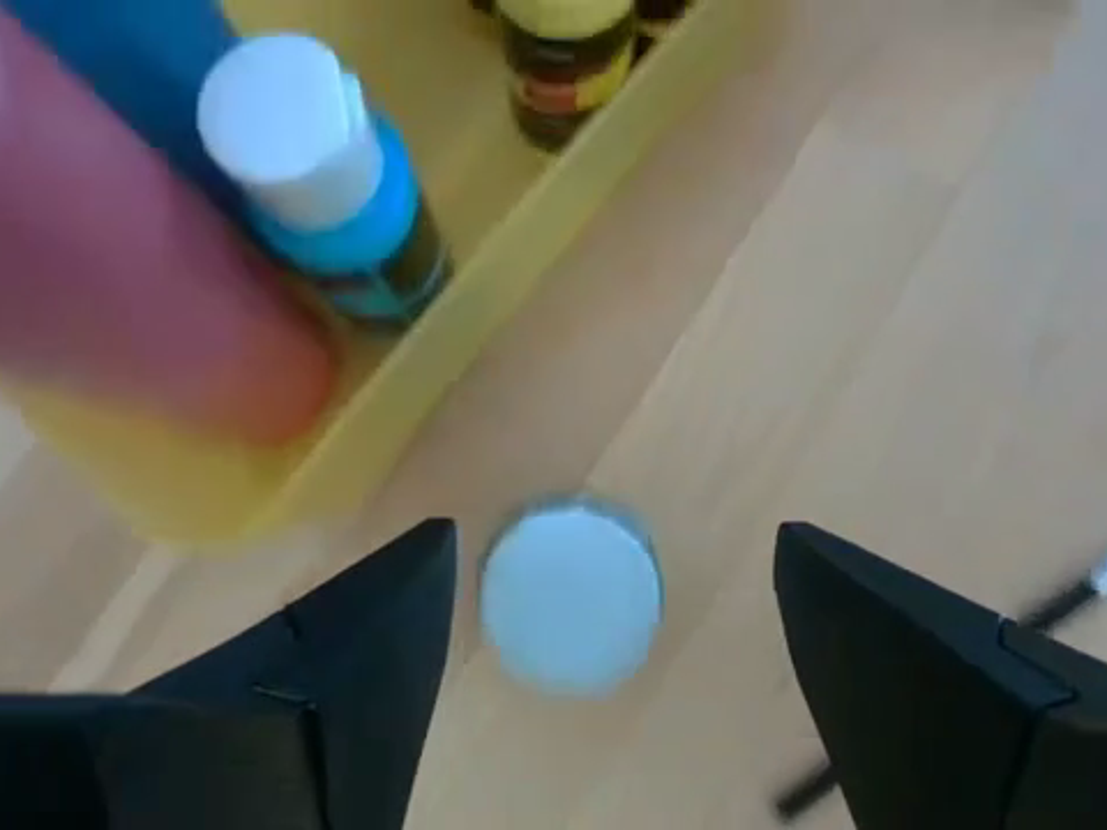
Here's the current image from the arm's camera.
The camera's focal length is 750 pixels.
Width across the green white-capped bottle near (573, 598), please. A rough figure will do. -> About 0.03 m.
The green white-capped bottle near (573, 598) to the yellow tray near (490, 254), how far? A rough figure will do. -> About 0.08 m.
